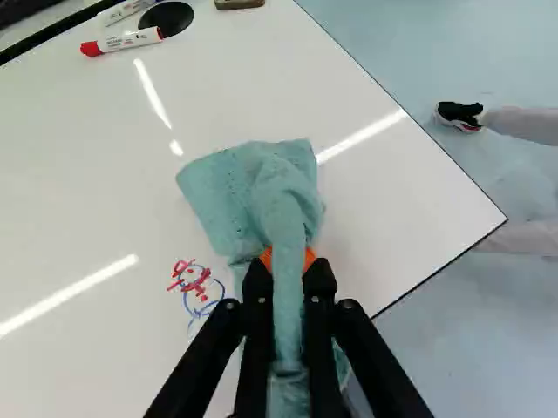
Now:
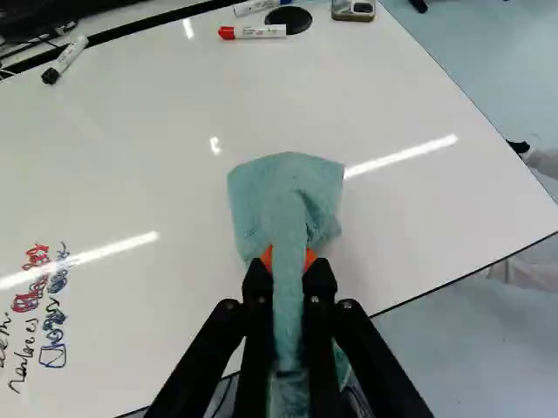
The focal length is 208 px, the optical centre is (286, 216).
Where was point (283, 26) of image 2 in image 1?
[154, 29]
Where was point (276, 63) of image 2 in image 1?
[151, 75]
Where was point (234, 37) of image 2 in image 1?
[101, 52]
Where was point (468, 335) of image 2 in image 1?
[449, 308]
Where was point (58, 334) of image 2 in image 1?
out of view
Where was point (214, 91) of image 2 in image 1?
[77, 124]
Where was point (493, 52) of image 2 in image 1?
[437, 13]
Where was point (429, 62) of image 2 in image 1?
[332, 44]
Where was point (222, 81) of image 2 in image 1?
[87, 110]
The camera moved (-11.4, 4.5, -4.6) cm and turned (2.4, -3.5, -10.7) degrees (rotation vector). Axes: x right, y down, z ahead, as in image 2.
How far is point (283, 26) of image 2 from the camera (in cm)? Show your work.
Same point in image 1: (154, 29)
Lens distortion: too large to triangulate
Depth by eye ≈ 35.8 cm
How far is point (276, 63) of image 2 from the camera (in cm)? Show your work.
Same point in image 1: (151, 75)
Lens distortion: small
Corrected for the turn = (151, 75) rotated by (-2.4, 3.5, 10.7) degrees = (197, 72)
Disparity in x = 197 - 276 = -79 px
Pixels from centre = 197 - 286 = -89 px
Depth = (focal length × move right - pixels from centre × move ahead) / disparity = (208 × (-11.4) - (-89) × (-4.6)) / (-79) = (-2371.2 - 409.4) / (-79) = -2780.6 / (-79) = 35.2 cm
